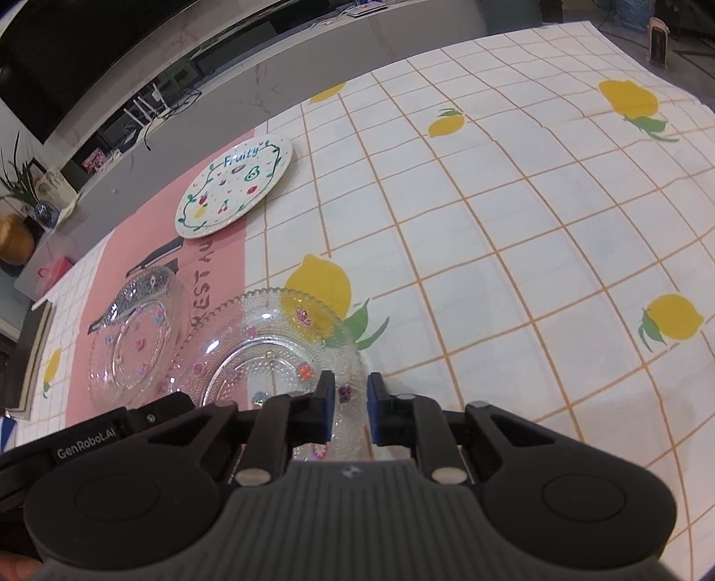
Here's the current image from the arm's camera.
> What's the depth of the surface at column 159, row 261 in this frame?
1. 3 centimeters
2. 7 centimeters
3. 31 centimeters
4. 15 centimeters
3
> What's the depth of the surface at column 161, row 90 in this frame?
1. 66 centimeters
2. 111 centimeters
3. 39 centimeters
2
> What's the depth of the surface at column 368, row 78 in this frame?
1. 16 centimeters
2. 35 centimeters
2
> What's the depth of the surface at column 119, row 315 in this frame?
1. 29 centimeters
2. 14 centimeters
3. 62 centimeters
1
